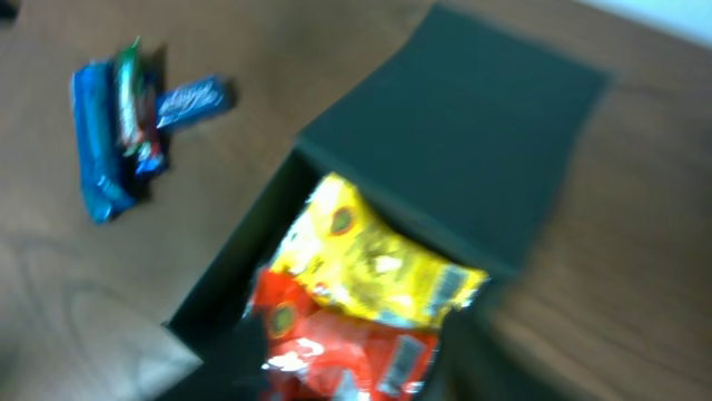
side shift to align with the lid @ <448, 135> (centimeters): right by 8.4
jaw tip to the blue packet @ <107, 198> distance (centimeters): 39.0
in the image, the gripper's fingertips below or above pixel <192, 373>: above
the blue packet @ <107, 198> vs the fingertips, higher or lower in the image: higher
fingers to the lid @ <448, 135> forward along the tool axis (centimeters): 24.6
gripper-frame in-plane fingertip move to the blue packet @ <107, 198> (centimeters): left by 26.4, down by 8.8
